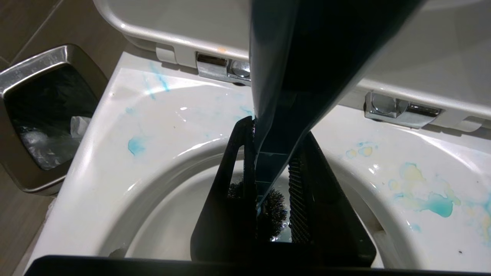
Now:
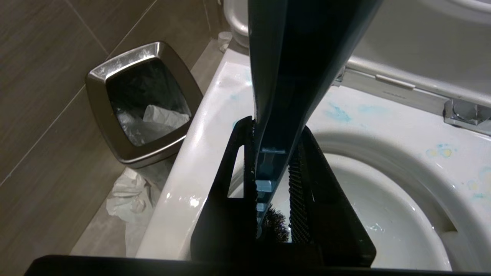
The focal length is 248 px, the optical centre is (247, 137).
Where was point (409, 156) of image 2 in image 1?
[329, 159]
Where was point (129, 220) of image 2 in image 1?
hidden
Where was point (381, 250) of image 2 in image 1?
hidden
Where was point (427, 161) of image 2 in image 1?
[348, 162]
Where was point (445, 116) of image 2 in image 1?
[366, 110]
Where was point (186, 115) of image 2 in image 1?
hidden
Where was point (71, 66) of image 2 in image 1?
out of view
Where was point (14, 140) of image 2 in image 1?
out of view
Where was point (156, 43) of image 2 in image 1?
[63, 46]
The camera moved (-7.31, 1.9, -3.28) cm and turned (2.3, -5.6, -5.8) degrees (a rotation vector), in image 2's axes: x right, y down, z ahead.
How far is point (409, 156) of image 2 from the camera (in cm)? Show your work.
Match in image 1: (329, 159)
Lens distortion: small
Without the rotation = (329, 159) rotated by (-2.3, 5.6, 5.8) degrees = (354, 180)
Shift in x = 354 - 409 = -55 px
Pixels from centre = 354 - 247 = 107 px
Depth = (focal length * move right - pixels from centre * move ahead) / shift = (248 * (-7.31) - 107 * (-3.28)) / (-55) = (-1812.88 - (-350.96)) / (-55) = -1461.92 / (-55) = 26.6 cm
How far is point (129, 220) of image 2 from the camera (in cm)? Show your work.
Match in image 1: hidden, so can't triangulate
Depth by eye ~ 64.4 cm
